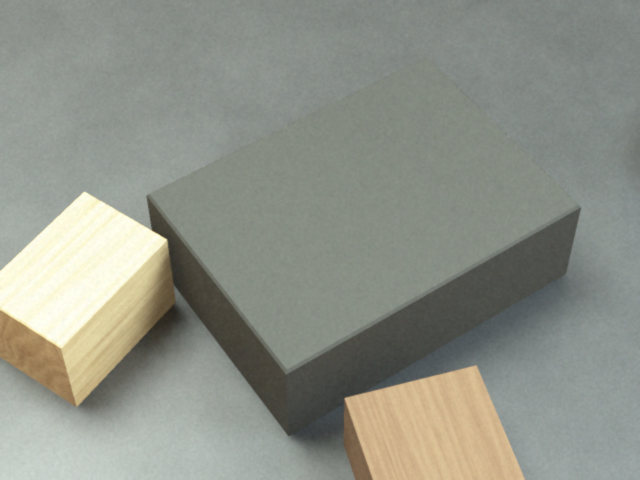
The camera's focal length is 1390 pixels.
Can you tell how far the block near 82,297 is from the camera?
That's 41.2 cm.
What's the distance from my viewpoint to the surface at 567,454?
41.7 cm or so.
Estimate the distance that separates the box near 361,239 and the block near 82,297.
My estimate is 8.5 cm.
